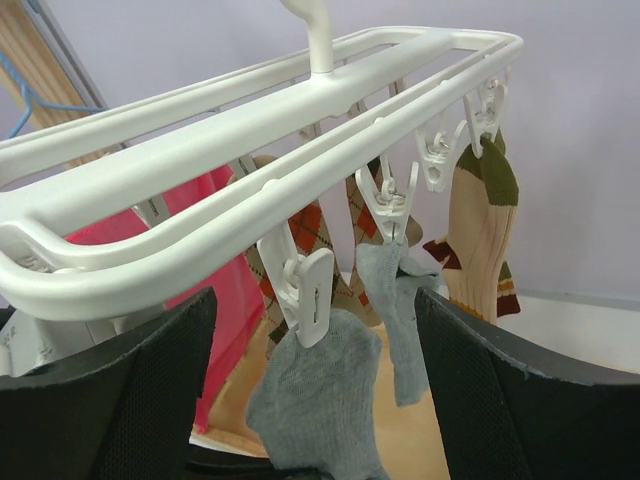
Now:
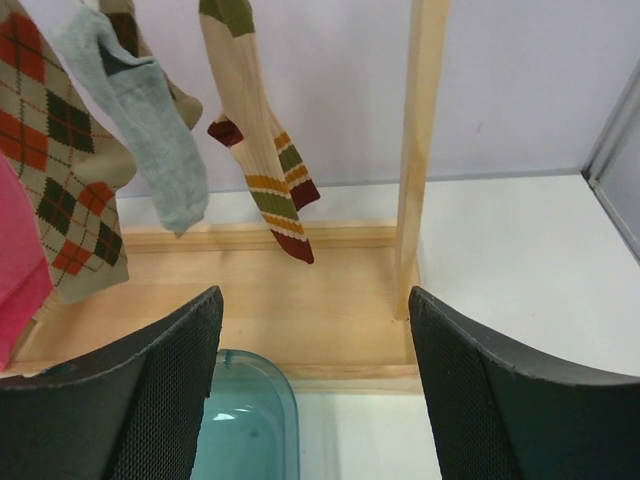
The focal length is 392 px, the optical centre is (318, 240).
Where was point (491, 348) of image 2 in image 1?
on the gripper
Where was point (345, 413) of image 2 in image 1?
out of view
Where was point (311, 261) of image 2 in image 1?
hidden
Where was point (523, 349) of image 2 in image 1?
on the gripper
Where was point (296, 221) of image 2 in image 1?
hidden
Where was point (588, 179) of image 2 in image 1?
out of view
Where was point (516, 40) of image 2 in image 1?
out of view
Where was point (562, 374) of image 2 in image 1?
on the gripper
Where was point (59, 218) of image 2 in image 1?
hidden
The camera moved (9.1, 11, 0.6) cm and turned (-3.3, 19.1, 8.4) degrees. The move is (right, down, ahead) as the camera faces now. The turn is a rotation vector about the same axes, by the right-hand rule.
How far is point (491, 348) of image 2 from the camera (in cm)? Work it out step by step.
Same point in image 1: it moves with the camera, so can't triangulate
Depth ≈ 8.6 cm
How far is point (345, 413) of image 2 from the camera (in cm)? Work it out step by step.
Same point in image 1: out of view, so can't triangulate
Depth ≈ 44.5 cm
